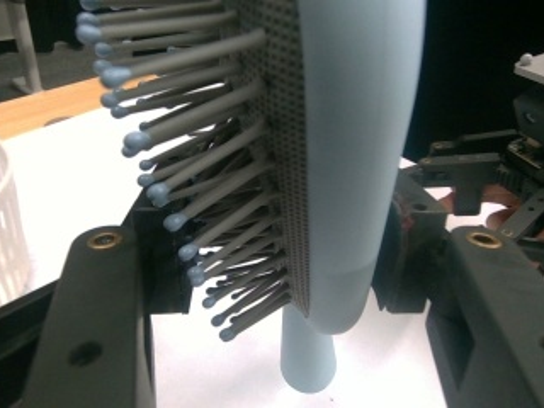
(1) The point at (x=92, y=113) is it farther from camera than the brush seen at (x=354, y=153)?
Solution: yes
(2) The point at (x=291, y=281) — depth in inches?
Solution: 3.7 in
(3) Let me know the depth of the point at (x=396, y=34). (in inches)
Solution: 2.1 in
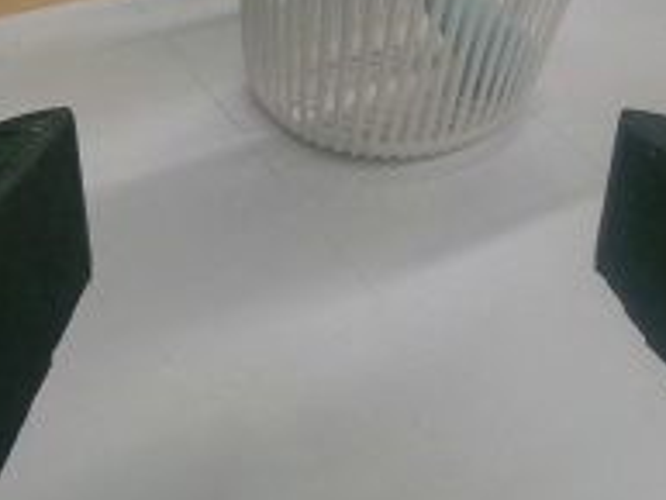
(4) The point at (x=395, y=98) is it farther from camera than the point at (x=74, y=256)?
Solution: yes
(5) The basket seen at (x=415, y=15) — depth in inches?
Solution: 9.5 in
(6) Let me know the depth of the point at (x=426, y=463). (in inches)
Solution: 8.6 in
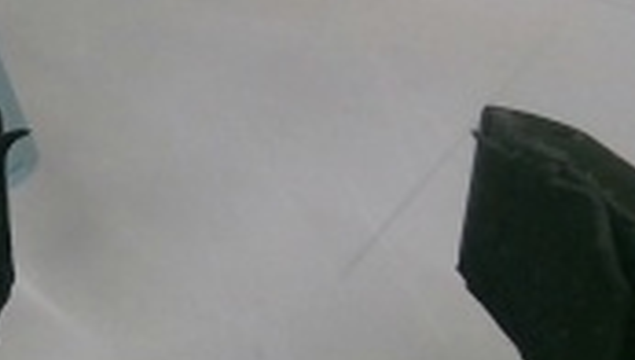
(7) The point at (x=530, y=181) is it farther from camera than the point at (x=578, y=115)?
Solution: no
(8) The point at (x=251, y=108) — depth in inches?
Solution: 9.3 in
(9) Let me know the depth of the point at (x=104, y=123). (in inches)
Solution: 9.2 in
